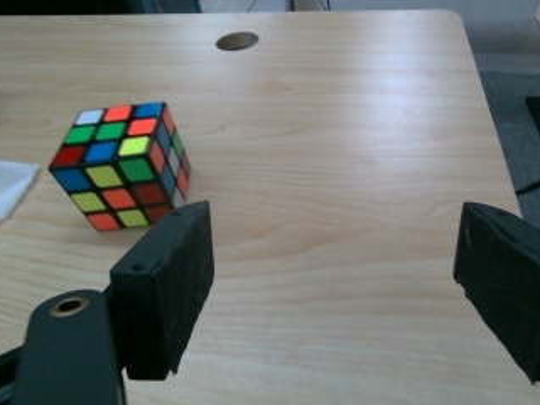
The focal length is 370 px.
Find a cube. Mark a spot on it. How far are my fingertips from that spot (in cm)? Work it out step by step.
Where the fingertips would meet: at (333, 223), depth ≈ 11.2 cm
Cube: at (120, 167), depth ≈ 20.1 cm
Forward = object depth - fingertip depth = 20.1 - 11.2 = 8.9 cm
Right of the fingertips ≈ -11.0 cm
Down from the fingertips ≈ -2.5 cm
Total distance = sqrt(forward^2 + right^2 + down^2) = sqrt(8.9^2 + (-11.0)^2 + (-2.5)^2) = 14.4 cm
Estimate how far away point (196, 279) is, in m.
0.087
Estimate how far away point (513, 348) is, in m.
0.075
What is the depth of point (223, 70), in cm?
37.5
